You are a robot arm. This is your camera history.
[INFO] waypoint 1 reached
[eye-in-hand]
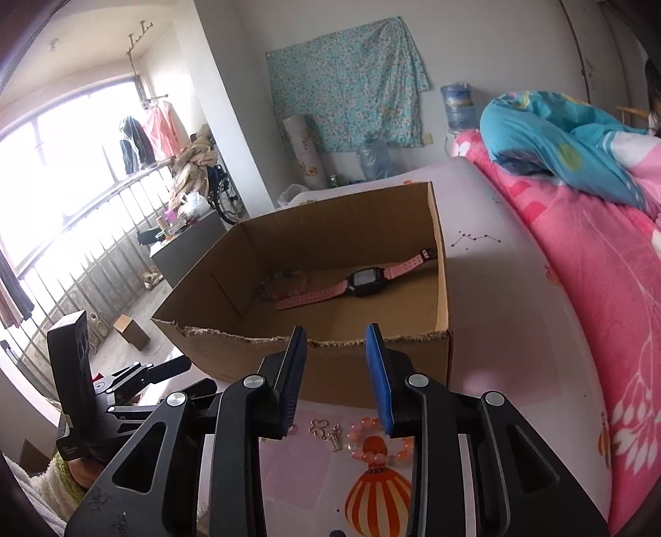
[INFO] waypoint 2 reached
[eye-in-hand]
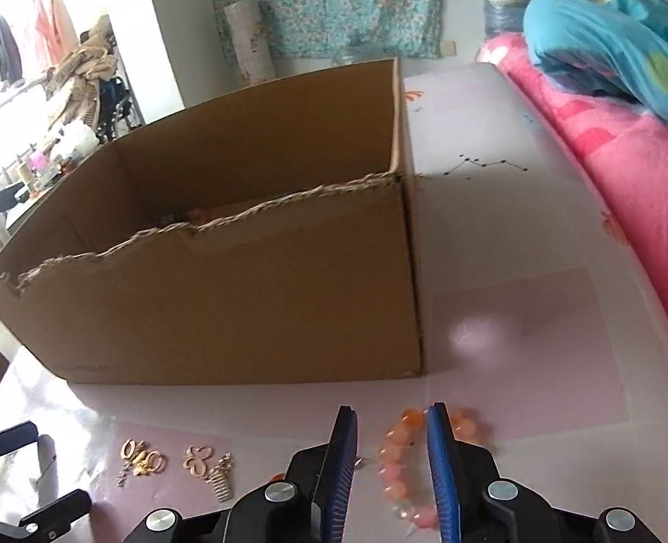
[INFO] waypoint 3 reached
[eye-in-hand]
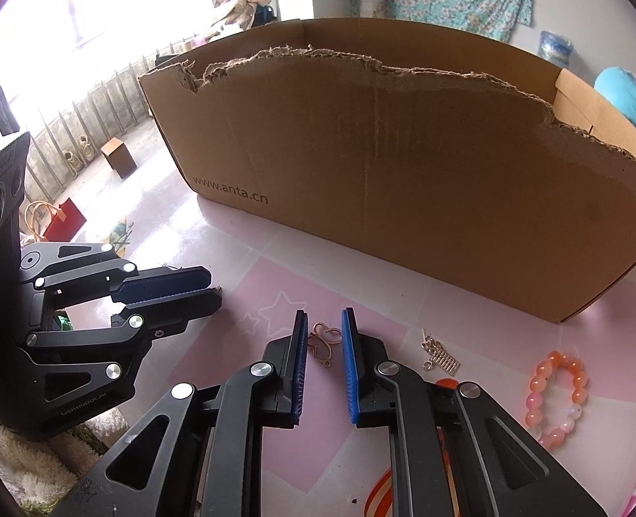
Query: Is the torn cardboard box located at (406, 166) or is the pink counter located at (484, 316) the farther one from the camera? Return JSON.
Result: {"result": "pink counter"}
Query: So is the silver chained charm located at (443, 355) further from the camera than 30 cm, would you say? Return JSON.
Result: {"result": false}
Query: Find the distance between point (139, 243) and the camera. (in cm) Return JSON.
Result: {"result_cm": 18.2}
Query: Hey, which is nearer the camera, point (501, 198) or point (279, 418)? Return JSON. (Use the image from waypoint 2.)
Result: {"result": "point (279, 418)"}
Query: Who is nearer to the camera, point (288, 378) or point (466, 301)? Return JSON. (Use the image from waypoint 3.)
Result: {"result": "point (288, 378)"}
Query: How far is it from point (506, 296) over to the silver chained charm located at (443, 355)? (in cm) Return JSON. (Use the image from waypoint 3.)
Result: {"result_cm": 4.8}
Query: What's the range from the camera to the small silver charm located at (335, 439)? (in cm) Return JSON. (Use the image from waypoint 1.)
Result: {"result_cm": 18.7}
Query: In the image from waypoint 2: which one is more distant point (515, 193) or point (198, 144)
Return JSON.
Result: {"result": "point (198, 144)"}
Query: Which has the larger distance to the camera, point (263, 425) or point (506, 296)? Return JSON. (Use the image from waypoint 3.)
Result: {"result": "point (506, 296)"}
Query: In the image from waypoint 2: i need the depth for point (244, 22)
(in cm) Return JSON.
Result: {"result_cm": 172.1}
